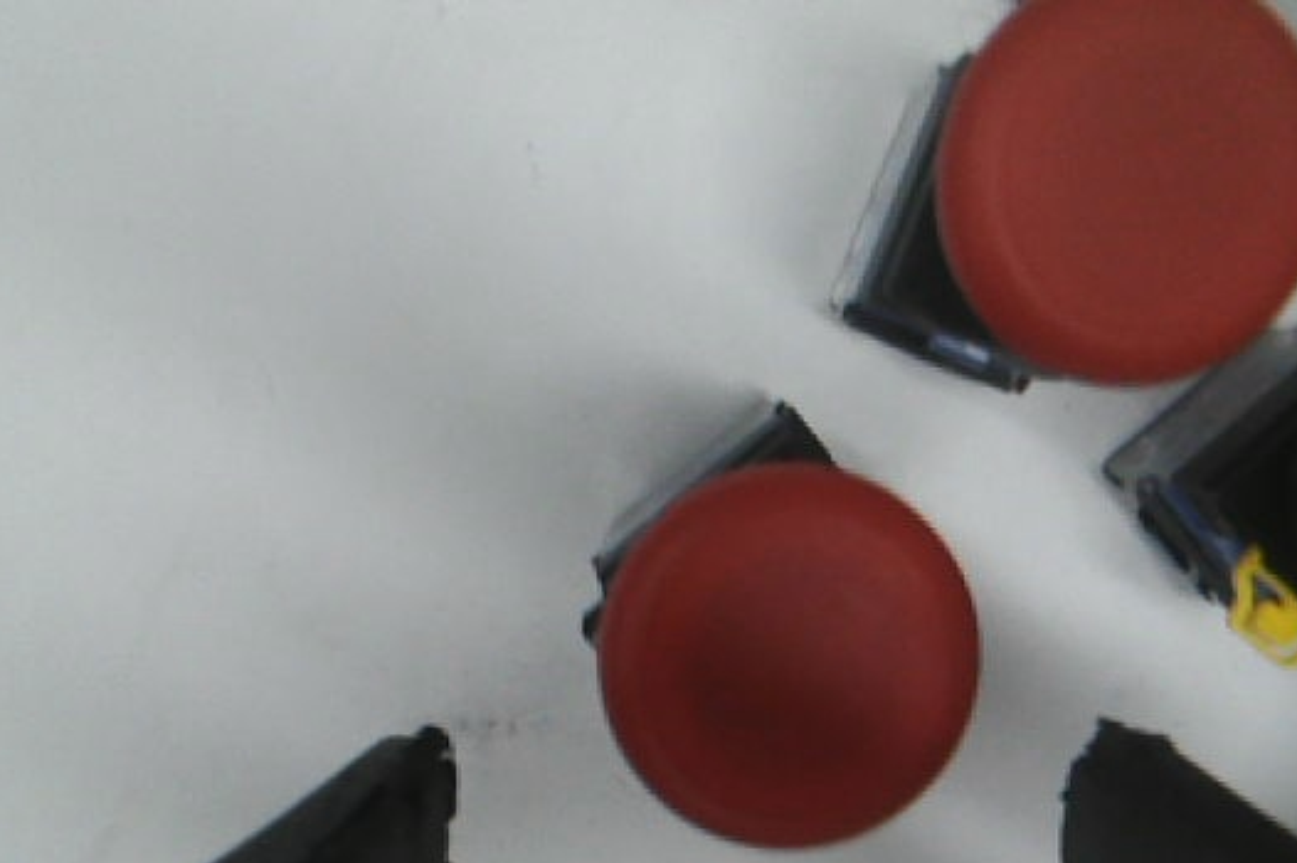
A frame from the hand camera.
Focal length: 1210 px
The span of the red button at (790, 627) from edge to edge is 3.7 cm.
